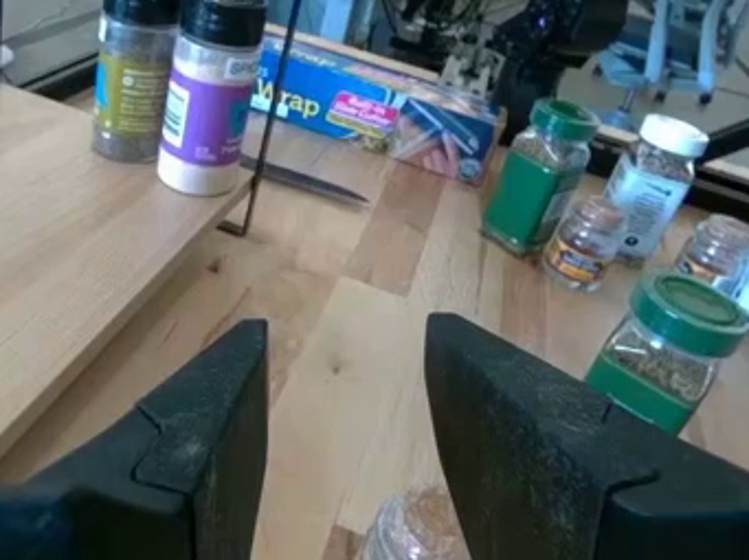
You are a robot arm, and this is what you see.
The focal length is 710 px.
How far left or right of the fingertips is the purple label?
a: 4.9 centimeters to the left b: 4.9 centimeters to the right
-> a
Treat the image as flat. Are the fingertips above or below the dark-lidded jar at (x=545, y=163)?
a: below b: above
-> a
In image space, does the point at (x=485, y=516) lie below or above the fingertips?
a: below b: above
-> a
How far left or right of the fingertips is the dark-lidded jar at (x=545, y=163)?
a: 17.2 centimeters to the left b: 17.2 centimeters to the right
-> b
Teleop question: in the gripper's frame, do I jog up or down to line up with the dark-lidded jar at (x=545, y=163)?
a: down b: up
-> a
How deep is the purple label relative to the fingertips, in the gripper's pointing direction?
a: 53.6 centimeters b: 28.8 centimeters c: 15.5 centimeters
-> b
